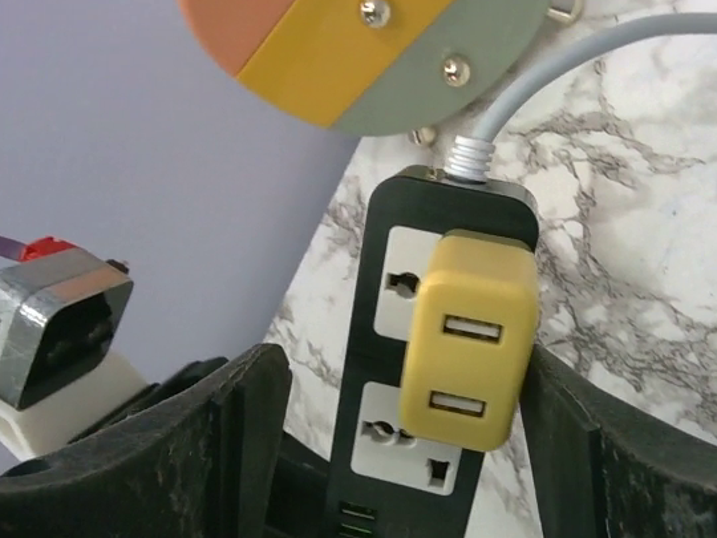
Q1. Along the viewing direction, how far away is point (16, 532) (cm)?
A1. Point (16, 532) sits 5.5cm from the camera.

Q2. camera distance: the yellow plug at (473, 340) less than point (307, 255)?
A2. yes

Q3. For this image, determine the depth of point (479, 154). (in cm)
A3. The distance between the camera and point (479, 154) comes out to 16.0cm.

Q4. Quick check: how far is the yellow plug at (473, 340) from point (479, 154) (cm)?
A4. Measured point to point, the yellow plug at (473, 340) and point (479, 154) are 6.0cm apart.

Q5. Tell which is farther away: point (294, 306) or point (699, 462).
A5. When point (294, 306) and point (699, 462) are compared by camera distance, the farther is point (294, 306).

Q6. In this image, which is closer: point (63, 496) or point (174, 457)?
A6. Out of point (63, 496) and point (174, 457), closest to the camera is point (63, 496).

